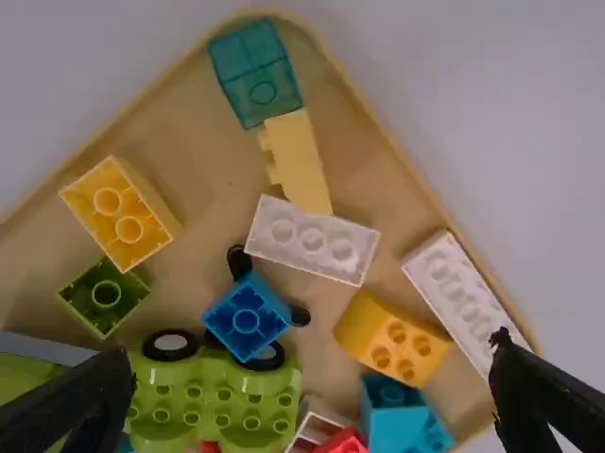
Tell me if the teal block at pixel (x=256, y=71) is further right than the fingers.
No.
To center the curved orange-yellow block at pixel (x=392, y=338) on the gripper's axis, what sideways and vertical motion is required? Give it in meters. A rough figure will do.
Right by 0.04 meters and down by 0.07 meters.
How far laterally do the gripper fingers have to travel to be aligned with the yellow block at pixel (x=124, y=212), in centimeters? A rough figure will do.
Left by 9 centimeters.
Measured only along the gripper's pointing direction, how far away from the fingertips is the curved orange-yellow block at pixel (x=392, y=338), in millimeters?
83 millimeters.
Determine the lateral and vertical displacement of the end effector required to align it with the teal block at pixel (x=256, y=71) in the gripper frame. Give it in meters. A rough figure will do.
Left by 0.02 meters and up by 0.06 meters.
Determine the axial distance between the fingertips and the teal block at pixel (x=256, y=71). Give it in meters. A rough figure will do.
0.11 meters.
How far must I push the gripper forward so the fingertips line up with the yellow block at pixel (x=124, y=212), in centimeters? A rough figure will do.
9 centimeters.
